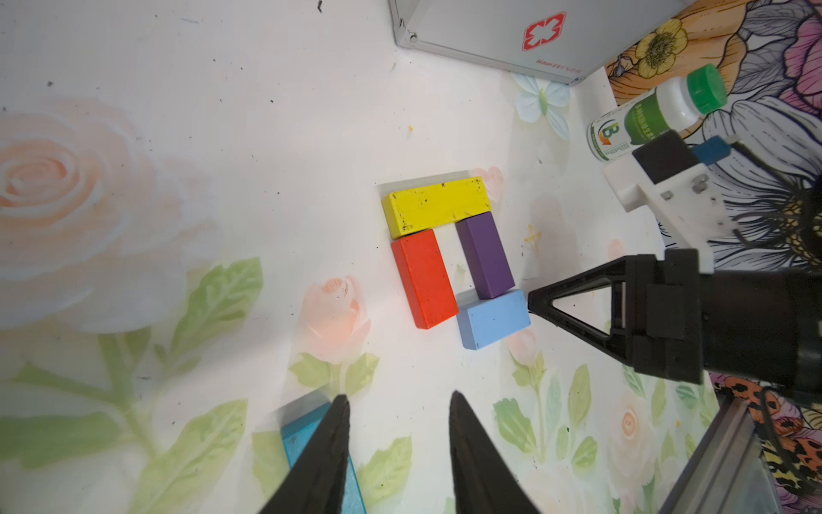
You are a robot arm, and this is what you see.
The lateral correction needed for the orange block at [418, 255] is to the right.
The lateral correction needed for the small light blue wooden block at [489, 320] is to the right.
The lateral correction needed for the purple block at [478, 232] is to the right.
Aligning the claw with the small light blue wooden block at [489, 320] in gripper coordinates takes 7 cm to the right and 5 cm down.
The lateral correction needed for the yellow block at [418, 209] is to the right.
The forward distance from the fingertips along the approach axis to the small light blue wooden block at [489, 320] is 11 cm.
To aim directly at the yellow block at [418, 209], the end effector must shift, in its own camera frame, up.
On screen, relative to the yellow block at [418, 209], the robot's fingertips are lower.
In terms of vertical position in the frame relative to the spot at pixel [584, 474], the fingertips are further up.
